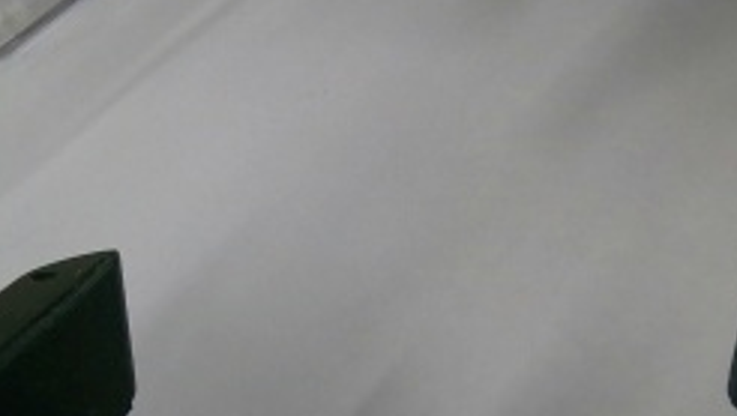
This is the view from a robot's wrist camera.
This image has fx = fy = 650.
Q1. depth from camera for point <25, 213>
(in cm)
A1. Approximately 17.0 cm

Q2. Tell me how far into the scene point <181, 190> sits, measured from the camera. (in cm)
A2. Approximately 17.2 cm

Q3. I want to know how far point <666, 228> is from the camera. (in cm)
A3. Approximately 15.9 cm

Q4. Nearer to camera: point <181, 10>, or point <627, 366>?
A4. Point <627, 366>

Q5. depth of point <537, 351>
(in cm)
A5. Approximately 14.4 cm

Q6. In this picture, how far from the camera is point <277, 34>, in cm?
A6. Approximately 20.0 cm

